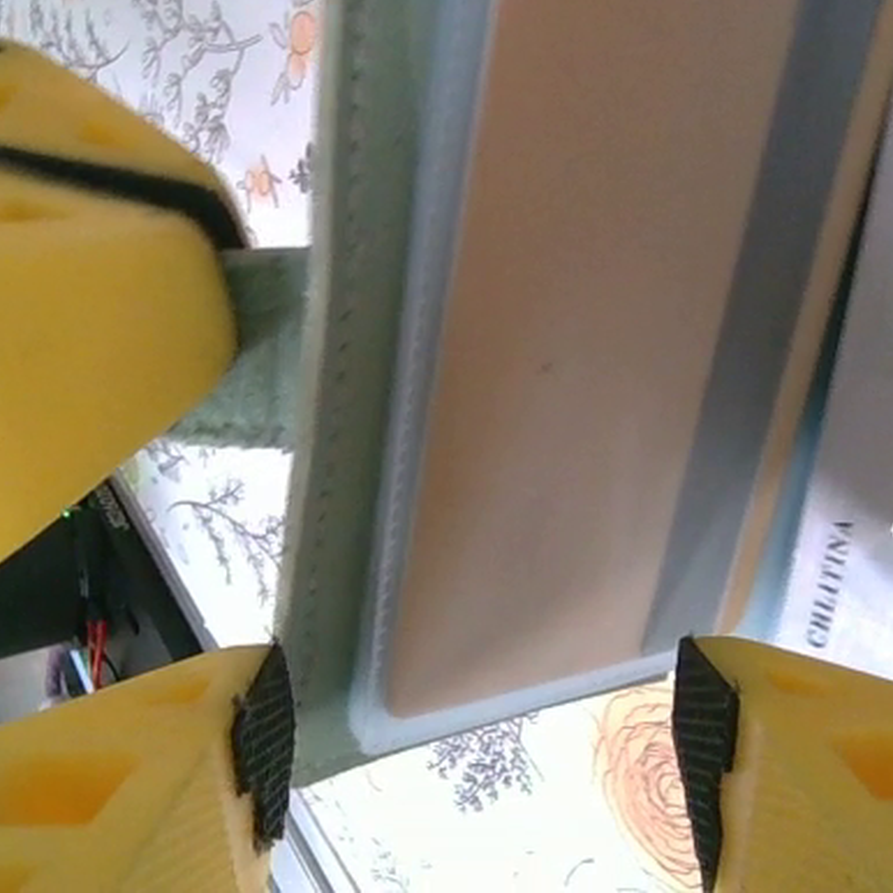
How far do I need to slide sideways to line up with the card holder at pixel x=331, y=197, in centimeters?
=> Left: 1.2 cm.
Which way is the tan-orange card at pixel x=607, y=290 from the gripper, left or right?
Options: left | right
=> right
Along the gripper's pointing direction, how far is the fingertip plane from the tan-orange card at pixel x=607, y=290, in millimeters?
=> 8 mm.
